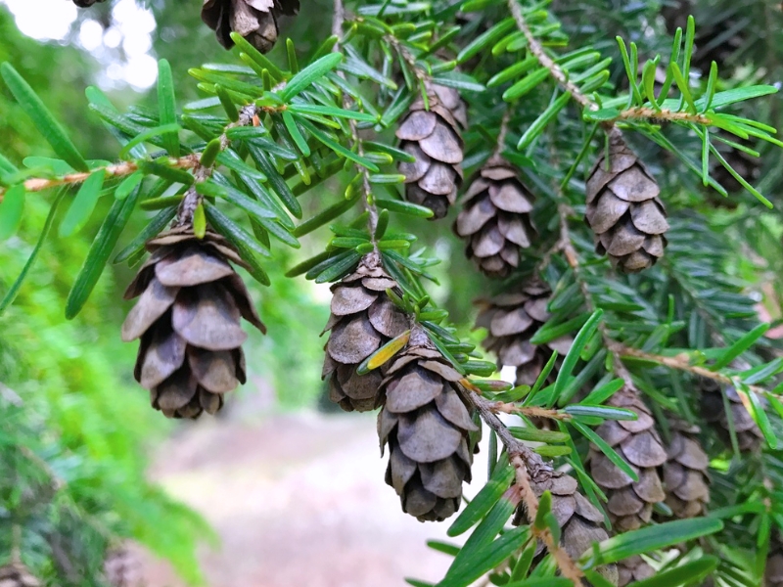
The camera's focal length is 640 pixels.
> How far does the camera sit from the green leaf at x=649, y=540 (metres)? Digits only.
0.068
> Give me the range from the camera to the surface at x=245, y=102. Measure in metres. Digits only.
0.089
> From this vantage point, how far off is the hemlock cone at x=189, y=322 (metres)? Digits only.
0.073
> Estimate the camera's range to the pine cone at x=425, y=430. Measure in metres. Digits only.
0.073
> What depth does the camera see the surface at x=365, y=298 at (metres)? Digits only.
0.084
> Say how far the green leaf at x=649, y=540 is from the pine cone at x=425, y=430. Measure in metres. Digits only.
0.026
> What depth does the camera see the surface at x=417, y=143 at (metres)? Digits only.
0.102
